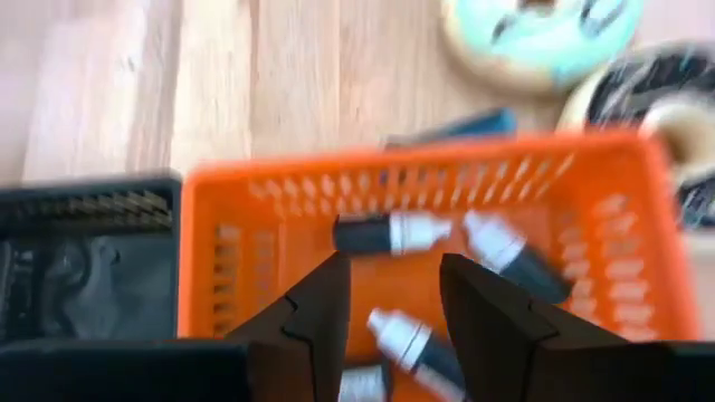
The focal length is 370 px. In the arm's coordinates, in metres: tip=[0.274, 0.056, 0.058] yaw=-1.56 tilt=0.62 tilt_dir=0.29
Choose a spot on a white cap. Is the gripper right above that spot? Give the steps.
White cap: at (418, 229)
Going straight down, the gripper lands at: (408, 275)
Offset right in the picture ≈ 0.005 m
Offset up in the picture ≈ 0.018 m
Picture right, in the arm's axes = (cos(yaw), sin(yaw)) = (cos(-1.56), sin(-1.56)) = (0.011, -1.000)
Picture up, in the arm's axes = (-sin(yaw), cos(yaw)) = (1.000, 0.011)
Move = offset right × picture right + offset up × picture up = 0.005 × (0.011, -1.000) + 0.018 × (1.000, 0.011) = (0.018, -0.005) m
Target = tip + move = (0.274, 0.056) + (0.018, -0.005) = (0.292, 0.051) m
Distance to move = √(0.018² + (-0.005)²) = 0.019 m
Lined up (within 0.02 m)? 0.019 < 0.02, so yes
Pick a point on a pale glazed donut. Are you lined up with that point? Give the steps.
Pale glazed donut: at (530, 48)
Going straight down, the gripper lands at: (408, 275)
Offset right in the picture ≈ 0.054 m
Offset up in the picture ≈ 0.088 m
Picture right, in the arm's axes = (cos(yaw), sin(yaw)) = (cos(-1.56), sin(-1.56)) = (0.011, -1.000)
Picture up, in the arm's axes = (-sin(yaw), cos(yaw)) = (1.000, 0.011)
Move = offset right × picture right + offset up × picture up = 0.054 × (0.011, -1.000) + 0.088 × (1.000, 0.011) = (0.089, -0.053) m
Target = tip + move = (0.274, 0.056) + (0.089, -0.053) = (0.363, 0.003) m
Distance to move = √(0.089² + (-0.053)²) = 0.104 m
Lined up (within 0.02 m)? 0.104 ≥ 0.02, so no
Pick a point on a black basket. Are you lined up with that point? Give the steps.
Black basket: at (68, 217)
Going straight down, the gripper lands at: (408, 275)
Offset right in the picture ≈ -0.157 m
Offset up in the picture ≈ 0.026 m
Picture right, in the arm's axes = (cos(yaw), sin(yaw)) = (cos(-1.56), sin(-1.56)) = (0.011, -1.000)
Picture up, in the arm's axes = (-sin(yaw), cos(yaw)) = (1.000, 0.011)
Move = offset right × picture right + offset up × picture up = -0.157 × (0.011, -1.000) + 0.026 × (1.000, 0.011) = (0.024, 0.157) m
Target = tip + move = (0.274, 0.056) + (0.024, 0.157) = (0.298, 0.213) m
Distance to move = √(0.024² + 0.157²) = 0.159 m
Lined up (within 0.02 m)? 0.159 ≥ 0.02, so no
